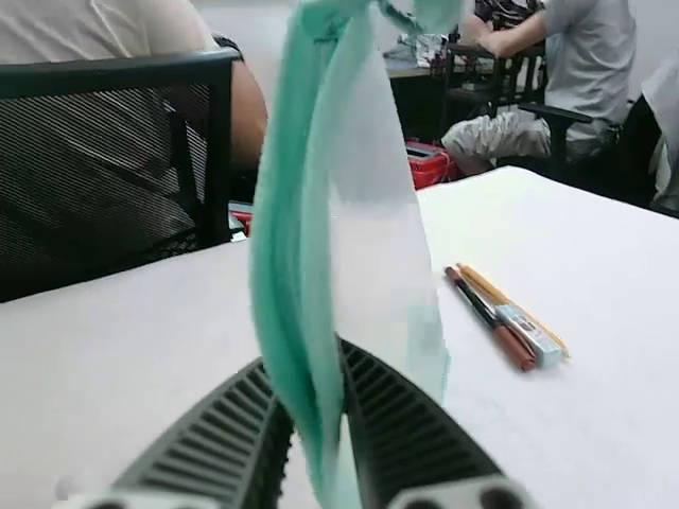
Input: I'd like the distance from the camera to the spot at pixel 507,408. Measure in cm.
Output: It's 29.2 centimeters away.
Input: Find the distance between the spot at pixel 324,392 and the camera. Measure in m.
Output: Maybe 0.107 meters.
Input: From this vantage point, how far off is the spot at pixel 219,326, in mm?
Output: About 386 millimeters from the camera.
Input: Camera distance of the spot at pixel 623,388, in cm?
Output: The spot at pixel 623,388 sits about 30.0 centimeters away.
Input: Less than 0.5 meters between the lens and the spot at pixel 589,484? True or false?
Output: true
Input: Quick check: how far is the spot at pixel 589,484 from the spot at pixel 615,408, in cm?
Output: approx 6.0 centimeters
